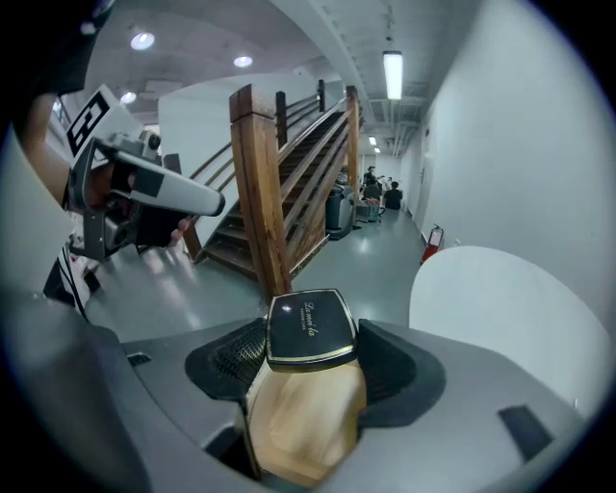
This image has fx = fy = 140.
[request] Quick one: depth of the spot at (235, 253)? Reply in plain English.
[reply] Roughly 1.53 m.
[request] Next, the distance between the spot at (418, 239) and the spot at (225, 300). Reply in plain English.
[reply] Roughly 2.79 m in a straight line.
[request] From where this photo was taken, how far away is the spot at (225, 300)? Reply in plain English.
[reply] The spot at (225, 300) sits about 1.12 m away.
[request] Tell me the distance between the camera and the spot at (368, 229). Reply in plain English.
[reply] Depth: 2.54 m.
[request] which is nearer, the spot at (340, 132) or the spot at (366, 208)
Reply in plain English.
[reply] The nearer one is the spot at (340, 132).
